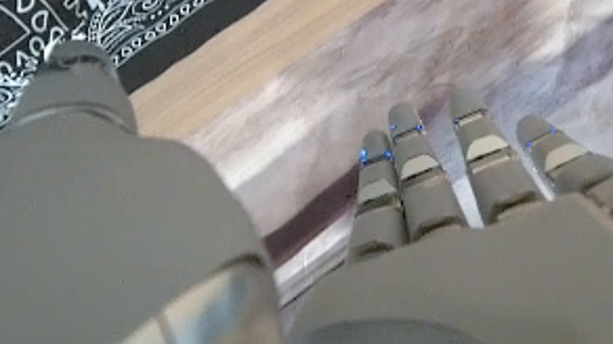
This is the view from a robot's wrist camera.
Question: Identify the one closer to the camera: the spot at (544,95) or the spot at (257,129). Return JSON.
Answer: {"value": "spot at (544,95)"}

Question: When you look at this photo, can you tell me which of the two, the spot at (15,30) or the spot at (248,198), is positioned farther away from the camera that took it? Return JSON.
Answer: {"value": "spot at (248,198)"}

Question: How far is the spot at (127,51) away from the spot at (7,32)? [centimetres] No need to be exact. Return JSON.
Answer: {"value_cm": 8}

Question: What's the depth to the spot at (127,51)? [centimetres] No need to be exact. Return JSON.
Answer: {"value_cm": 32}

